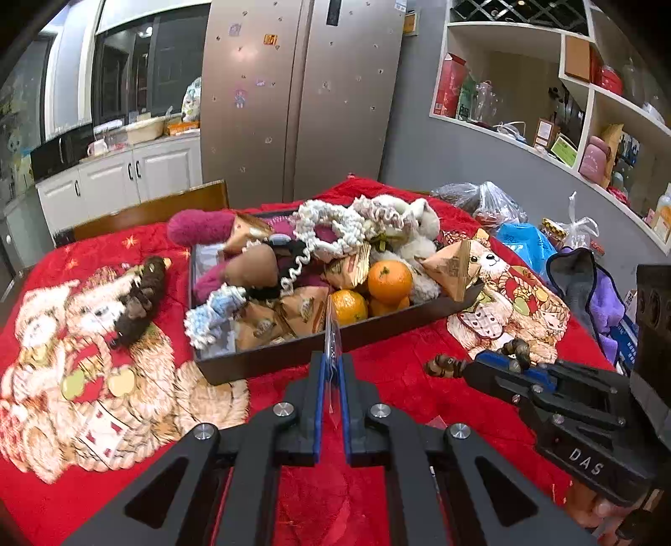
Query: the depth at the dark brown scrunchie at column 141, row 300, in mm? Digits only.
Result: 201
Query: Calculate the distance from the dark brown scrunchie at column 141, row 300 to the point at column 223, row 469. Report lengths in mm. Digits only.
Result: 210
Query: How far does the point at column 399, row 173 lie from the point of view of this shot, in mm? Digits only.
Result: 1199
Query: When you look at this picture and think about how far things are from the camera, which would you say is nearer, the point at column 501, row 370 or the point at column 237, row 198?
Result: point at column 501, row 370
Query: Compare the depth of the point at column 298, row 103 and the point at column 295, row 368. Which is farther?
Result: point at column 298, row 103
Query: Out of the point at column 153, row 407 and the point at column 223, row 469, which is closer in?
Result: point at column 223, row 469
Query: How much is the distance from the point at column 295, row 368 to the point at column 298, row 103, in mm? Digits only.
Result: 1131
